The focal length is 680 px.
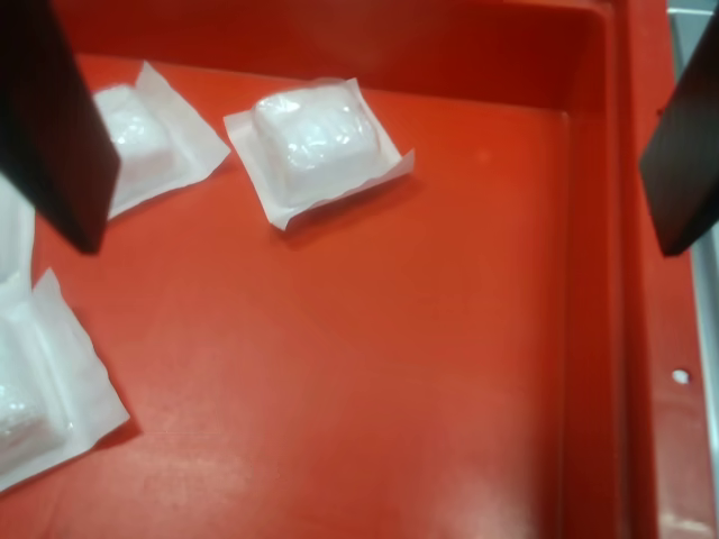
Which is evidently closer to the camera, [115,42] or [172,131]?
[172,131]

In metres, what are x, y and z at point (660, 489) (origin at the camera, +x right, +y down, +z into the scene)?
(0.073, 0.056, 0.169)

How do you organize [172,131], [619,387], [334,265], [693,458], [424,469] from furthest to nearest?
1. [172,131]
2. [334,265]
3. [424,469]
4. [619,387]
5. [693,458]

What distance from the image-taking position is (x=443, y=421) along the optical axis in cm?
26.0

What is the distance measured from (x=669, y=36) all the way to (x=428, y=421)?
17.4 cm

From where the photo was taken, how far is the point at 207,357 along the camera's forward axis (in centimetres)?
27.5

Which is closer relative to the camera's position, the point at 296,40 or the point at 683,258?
the point at 683,258

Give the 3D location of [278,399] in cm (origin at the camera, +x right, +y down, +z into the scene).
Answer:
(-3.2, 5.3, 26.5)

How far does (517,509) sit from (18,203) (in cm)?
24.7

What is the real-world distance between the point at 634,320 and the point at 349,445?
0.366ft

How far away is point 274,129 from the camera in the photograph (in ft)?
1.009

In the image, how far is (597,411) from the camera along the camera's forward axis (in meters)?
0.215

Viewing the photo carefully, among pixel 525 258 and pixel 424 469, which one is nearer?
pixel 424 469

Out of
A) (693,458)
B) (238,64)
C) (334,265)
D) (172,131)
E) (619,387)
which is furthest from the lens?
(238,64)

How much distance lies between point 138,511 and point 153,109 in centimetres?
18.4

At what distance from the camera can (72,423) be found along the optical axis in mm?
255

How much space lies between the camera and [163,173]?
12.52 inches

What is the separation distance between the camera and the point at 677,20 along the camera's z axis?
1.285 feet

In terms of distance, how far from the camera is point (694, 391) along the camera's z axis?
0.183 metres

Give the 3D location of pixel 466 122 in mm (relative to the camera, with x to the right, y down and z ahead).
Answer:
(54, -70, 345)

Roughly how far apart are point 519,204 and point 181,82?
7.38 inches

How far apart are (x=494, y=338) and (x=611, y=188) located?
7.6cm

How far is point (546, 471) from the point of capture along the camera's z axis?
0.249m
